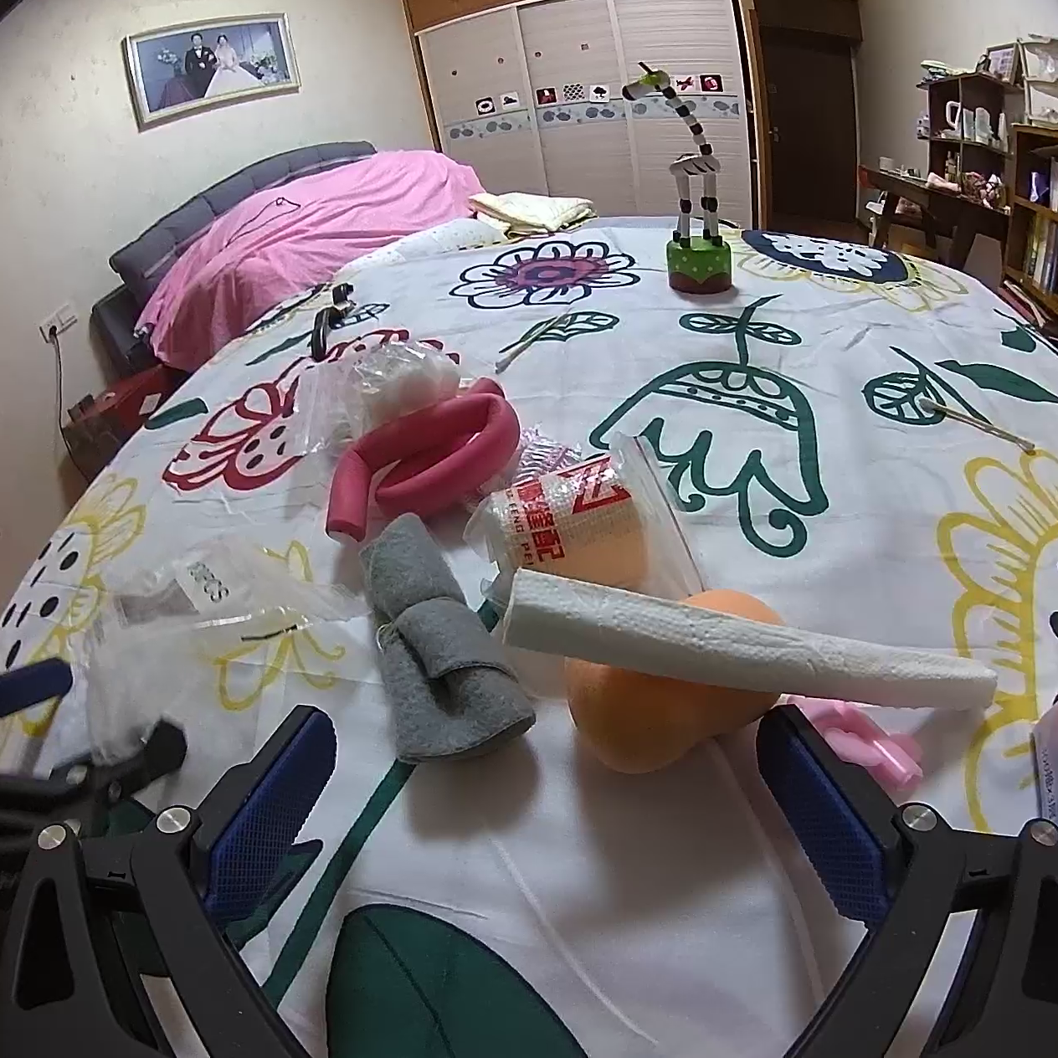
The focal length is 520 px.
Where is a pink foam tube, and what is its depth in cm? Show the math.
Pixel: (433, 464)
Edge pixels: (327, 511), (518, 422)
Apparent size = √((518 - 327)² + (511 - 422)²) = 211 px
Actual size ≈ 7.6 cm
Depth = focal length × actual size / apparent size = 520 × 7.6 / 211 = 18.7 cm
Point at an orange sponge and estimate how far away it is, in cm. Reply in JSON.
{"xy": [654, 715], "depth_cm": 9.9}
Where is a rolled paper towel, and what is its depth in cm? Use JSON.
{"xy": [746, 640], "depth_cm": 8.8}
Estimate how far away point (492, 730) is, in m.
0.11
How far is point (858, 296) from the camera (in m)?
0.28
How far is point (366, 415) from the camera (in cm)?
18.7
